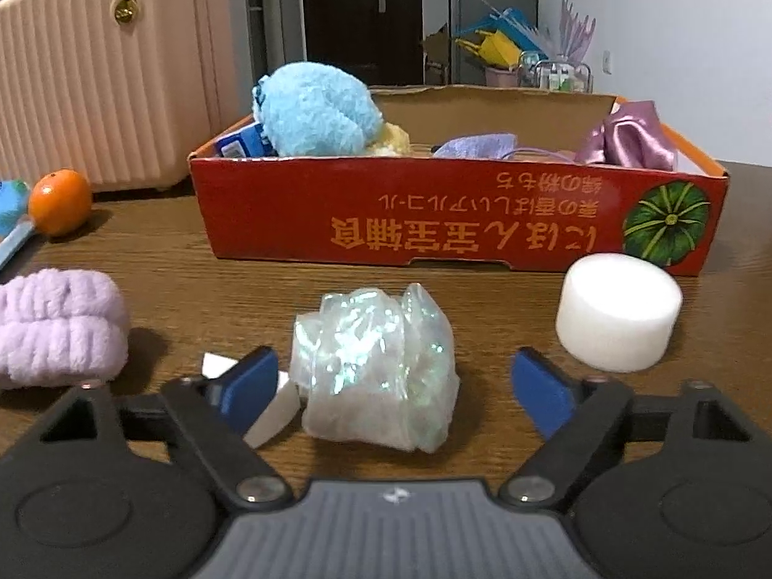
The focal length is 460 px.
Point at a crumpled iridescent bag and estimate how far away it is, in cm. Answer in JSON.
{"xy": [376, 365], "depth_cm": 14.0}
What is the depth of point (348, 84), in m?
0.300
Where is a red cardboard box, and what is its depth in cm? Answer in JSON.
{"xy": [459, 226], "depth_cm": 25.2}
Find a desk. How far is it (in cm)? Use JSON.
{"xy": [767, 356], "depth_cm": 18.2}
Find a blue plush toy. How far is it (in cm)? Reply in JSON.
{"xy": [317, 109], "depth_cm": 27.8}
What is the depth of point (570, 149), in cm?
43.7
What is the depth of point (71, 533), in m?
0.038
